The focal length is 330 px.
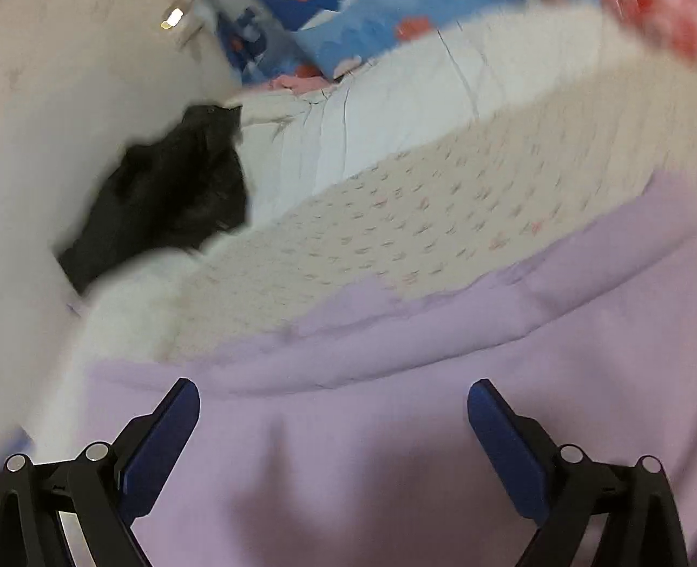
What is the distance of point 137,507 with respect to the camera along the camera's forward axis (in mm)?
59

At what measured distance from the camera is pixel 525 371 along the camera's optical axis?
200mm

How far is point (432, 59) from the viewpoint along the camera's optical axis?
54.7 centimetres

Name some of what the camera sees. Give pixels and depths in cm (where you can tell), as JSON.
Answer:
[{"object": "pale wall", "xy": [8, 126]}, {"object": "white quilt", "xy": [387, 93], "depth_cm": 57.3}, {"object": "black garment", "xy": [171, 196], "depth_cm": 62.2}]

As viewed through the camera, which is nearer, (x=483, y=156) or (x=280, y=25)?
(x=483, y=156)

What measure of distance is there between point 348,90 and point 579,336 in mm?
687

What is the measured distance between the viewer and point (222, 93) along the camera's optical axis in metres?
0.979

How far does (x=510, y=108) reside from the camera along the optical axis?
0.394 metres

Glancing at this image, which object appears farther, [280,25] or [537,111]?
[280,25]

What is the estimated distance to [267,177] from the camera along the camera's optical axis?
2.196 ft

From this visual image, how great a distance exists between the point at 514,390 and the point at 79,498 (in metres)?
0.229

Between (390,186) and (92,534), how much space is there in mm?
440

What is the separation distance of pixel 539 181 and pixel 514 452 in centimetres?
29.5

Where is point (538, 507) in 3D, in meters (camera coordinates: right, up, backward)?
(0.048, -0.054, -0.059)

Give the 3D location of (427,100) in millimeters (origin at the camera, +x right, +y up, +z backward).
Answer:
(135, 307, -496)

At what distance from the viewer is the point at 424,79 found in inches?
20.81

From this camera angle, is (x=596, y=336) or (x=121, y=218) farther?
(x=121, y=218)

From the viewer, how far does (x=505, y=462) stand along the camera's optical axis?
0.083 m
